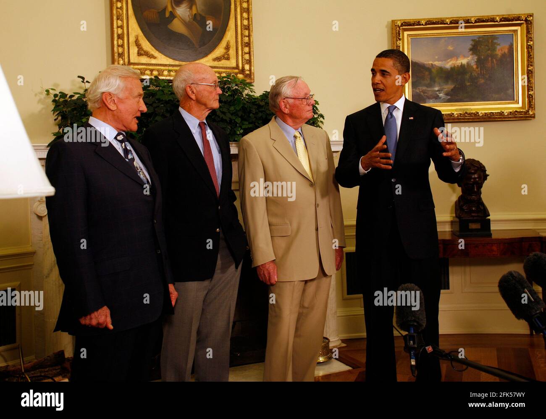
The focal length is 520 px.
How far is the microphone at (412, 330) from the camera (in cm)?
131.9
